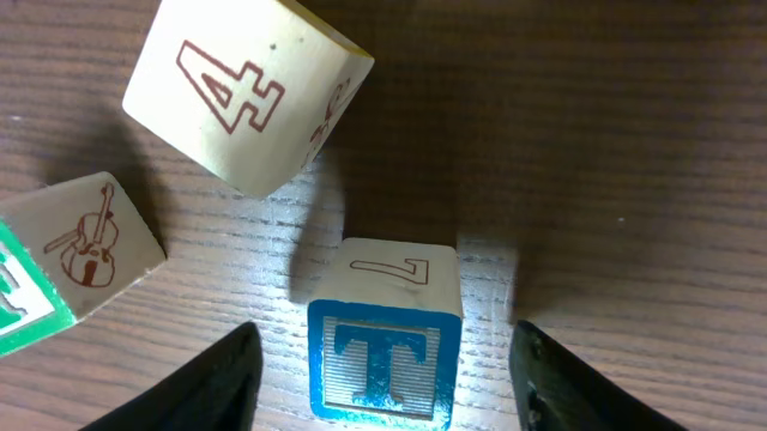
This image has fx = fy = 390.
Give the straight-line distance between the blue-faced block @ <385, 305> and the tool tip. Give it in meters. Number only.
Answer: 0.024
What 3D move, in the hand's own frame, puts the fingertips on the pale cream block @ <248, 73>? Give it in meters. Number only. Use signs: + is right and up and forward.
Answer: -0.021, 0.066, -0.007
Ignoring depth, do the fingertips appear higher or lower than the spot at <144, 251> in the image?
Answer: lower
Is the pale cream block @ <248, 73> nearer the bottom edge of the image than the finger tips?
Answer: no
